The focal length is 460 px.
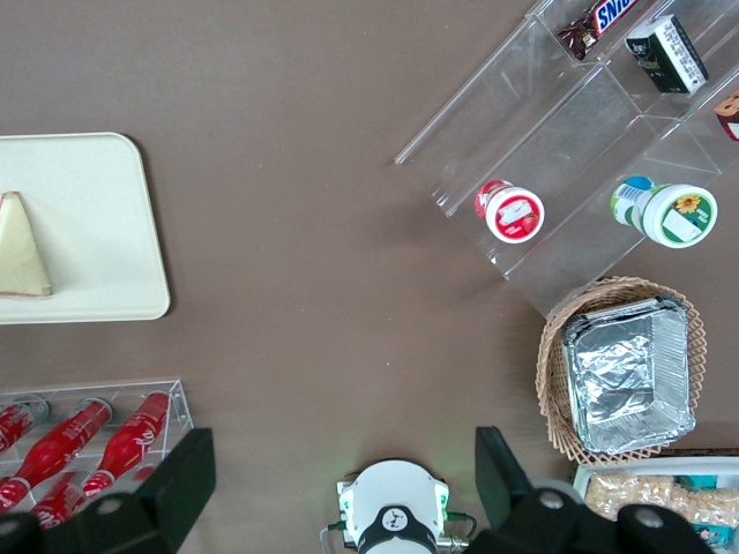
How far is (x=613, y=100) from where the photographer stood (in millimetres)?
564

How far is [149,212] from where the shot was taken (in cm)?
61.0

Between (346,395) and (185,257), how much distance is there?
312 millimetres

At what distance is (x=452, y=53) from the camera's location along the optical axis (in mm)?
552

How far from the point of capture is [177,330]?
2.202 feet

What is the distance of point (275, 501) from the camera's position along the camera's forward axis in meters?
0.781

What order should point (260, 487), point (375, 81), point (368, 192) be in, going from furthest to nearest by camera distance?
1. point (260, 487)
2. point (368, 192)
3. point (375, 81)

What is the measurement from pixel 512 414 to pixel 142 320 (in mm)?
576

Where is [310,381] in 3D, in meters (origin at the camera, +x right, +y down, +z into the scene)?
(-0.102, 0.165, 0.700)

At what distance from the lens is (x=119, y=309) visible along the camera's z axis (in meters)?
0.658

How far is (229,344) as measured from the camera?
67.9 centimetres

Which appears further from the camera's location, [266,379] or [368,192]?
[266,379]

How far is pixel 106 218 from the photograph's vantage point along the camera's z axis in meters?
0.616

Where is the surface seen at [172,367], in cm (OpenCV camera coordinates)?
(-30.8, 14.2, 69.4)

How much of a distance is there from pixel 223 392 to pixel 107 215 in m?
0.304

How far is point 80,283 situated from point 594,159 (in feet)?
2.354

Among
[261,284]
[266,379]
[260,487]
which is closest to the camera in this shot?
[261,284]

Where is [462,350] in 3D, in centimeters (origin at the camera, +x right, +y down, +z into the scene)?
(12.8, 11.4, 68.3)

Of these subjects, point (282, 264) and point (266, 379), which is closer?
point (282, 264)

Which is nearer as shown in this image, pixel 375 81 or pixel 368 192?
pixel 375 81

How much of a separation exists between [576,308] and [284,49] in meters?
0.489

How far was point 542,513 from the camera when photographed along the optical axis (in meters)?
0.096

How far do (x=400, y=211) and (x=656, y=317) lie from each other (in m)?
0.353
